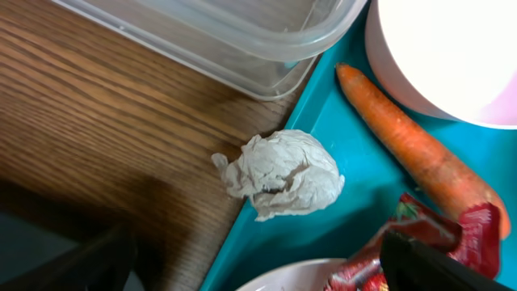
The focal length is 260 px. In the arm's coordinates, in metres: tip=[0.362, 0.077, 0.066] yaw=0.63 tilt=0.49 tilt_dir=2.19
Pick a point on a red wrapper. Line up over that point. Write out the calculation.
Red wrapper: pixel (467, 239)
Where the gripper would land: (256, 207)
Offset right in the image ≈ 0.091 m
Offset up in the image ≈ -0.004 m
Image right, in the arm's axes = (cos(yaw), sin(yaw)) = (cos(0.63), sin(0.63)) = (0.808, 0.589)
Image up, in the arm's axes = (-sin(yaw), cos(yaw)) = (-0.589, 0.808)
Move = offset right × image right + offset up × image up = 0.091 × (0.808, 0.589) + (-0.004) × (-0.589, 0.808) = (0.076, 0.050) m
Goal = tip + move = (0.362, 0.077) + (0.076, 0.050) = (0.438, 0.127) m
Length of the move = √(0.076² + 0.050²) = 0.091 m
Lined up before the move (within 0.02 m)? 0.091 ≥ 0.02, so no
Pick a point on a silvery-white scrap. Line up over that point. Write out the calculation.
Silvery-white scrap: pixel (284, 172)
Where the gripper would land: (256, 207)
Offset right in the image ≈ 0.011 m
Offset up in the image ≈ 0.023 m
Image right, in the arm's axes = (cos(yaw), sin(yaw)) = (cos(0.63), sin(0.63)) = (0.808, 0.589)
Image up, in the arm's axes = (-sin(yaw), cos(yaw)) = (-0.589, 0.808)
Move = offset right × image right + offset up × image up = 0.011 × (0.808, 0.589) + 0.023 × (-0.589, 0.808) = (-0.005, 0.025) m
Goal = tip + move = (0.362, 0.077) + (-0.005, 0.025) = (0.357, 0.102) m
Length of the move = √((-0.005)² + 0.025²) = 0.025 m
Lined up before the move (within 0.02 m)? 0.025 ≥ 0.02, so no
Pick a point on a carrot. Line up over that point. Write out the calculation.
Carrot: pixel (449, 182)
Where the gripper would land: (256, 207)
Offset right in the image ≈ 0.103 m
Offset up in the image ≈ 0.018 m
Image right, in the arm's axes = (cos(yaw), sin(yaw)) = (cos(0.63), sin(0.63)) = (0.808, 0.589)
Image up, in the arm's axes = (-sin(yaw), cos(yaw)) = (-0.589, 0.808)
Move = offset right × image right + offset up × image up = 0.103 × (0.808, 0.589) + 0.018 × (-0.589, 0.808) = (0.073, 0.075) m
Goal = tip + move = (0.362, 0.077) + (0.073, 0.075) = (0.435, 0.152) m
Length of the move = √(0.073² + 0.075²) = 0.105 m
Lined up before the move (within 0.02 m)? 0.105 ≥ 0.02, so no
